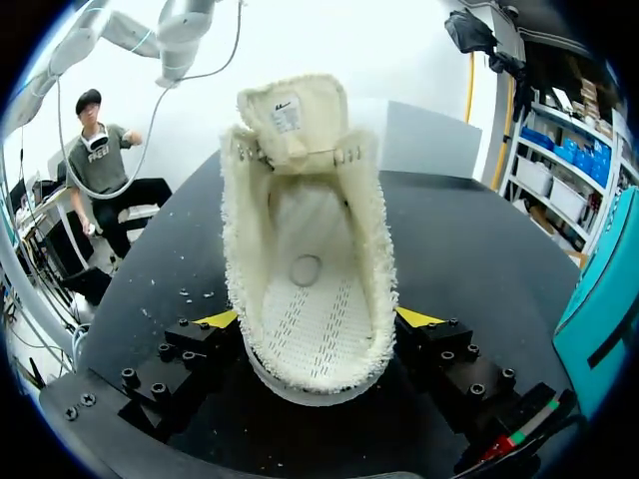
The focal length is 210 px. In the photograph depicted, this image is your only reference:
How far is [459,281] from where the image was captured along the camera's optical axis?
0.149 meters

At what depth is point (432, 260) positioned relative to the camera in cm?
17.2

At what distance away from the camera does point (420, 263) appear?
16.8 centimetres

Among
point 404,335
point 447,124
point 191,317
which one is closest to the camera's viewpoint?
point 404,335

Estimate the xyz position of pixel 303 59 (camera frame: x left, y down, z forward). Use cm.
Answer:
(12.5, -123.6, 108.0)

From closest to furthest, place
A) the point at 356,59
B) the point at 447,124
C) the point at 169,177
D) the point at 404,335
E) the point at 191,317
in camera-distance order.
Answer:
the point at 404,335 < the point at 191,317 < the point at 447,124 < the point at 356,59 < the point at 169,177

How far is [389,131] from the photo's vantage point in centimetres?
34.4

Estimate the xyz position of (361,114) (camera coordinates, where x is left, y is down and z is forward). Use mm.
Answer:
(-95, -284, 424)

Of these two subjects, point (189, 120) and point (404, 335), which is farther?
point (189, 120)

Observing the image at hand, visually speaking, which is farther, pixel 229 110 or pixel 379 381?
pixel 229 110

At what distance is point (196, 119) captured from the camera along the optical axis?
117.7 cm

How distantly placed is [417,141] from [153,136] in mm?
1820

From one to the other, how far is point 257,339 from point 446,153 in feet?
1.622

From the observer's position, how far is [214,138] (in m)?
1.304

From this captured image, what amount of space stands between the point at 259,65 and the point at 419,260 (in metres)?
1.577

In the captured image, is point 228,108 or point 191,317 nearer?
point 191,317

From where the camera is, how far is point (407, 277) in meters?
0.155

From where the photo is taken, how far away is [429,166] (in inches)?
15.76

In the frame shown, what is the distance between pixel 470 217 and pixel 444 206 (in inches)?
1.75

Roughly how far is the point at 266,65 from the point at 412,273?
5.184 ft

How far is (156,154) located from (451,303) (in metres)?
1.947

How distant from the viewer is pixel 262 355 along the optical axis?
0.232 feet

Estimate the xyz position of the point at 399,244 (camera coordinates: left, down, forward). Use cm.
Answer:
(-7.4, 0.7, 19.0)
